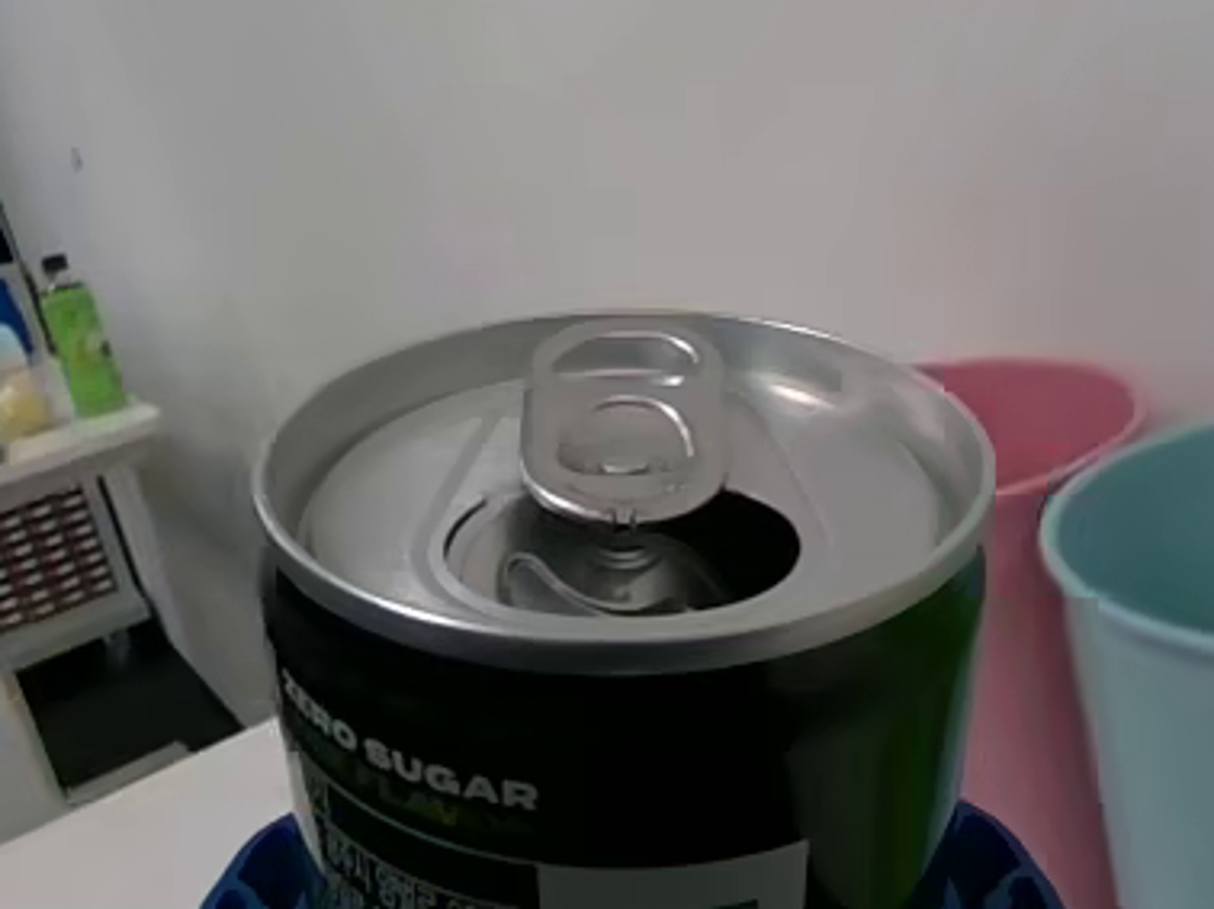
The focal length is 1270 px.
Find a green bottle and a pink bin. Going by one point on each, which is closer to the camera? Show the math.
Green bottle: pixel (72, 316), depth: about 156.4 cm
Pink bin: pixel (1029, 753), depth: about 40.1 cm
Compare the depths: 40.1 < 156.4
Closer: pink bin
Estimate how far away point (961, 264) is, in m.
0.545
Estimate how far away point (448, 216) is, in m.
0.980
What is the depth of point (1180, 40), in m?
0.427
